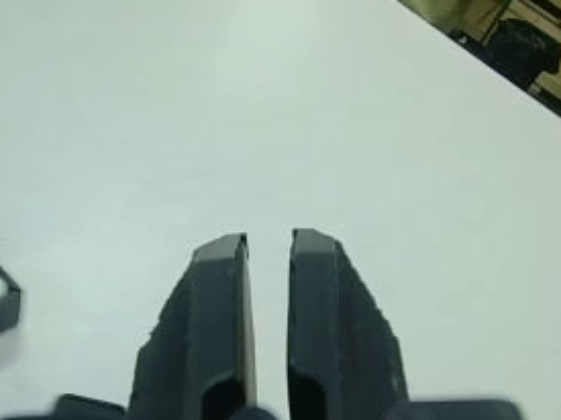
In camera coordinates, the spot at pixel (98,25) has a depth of 421 mm.
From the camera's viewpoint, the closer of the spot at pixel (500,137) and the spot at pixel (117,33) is the spot at pixel (117,33).
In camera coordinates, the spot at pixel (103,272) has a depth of 272 mm.
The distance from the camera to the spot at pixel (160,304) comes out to 269 mm.
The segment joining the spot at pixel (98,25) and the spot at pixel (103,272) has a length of 217 mm.
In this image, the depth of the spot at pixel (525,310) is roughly 359 mm.
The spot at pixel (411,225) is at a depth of 381 mm.
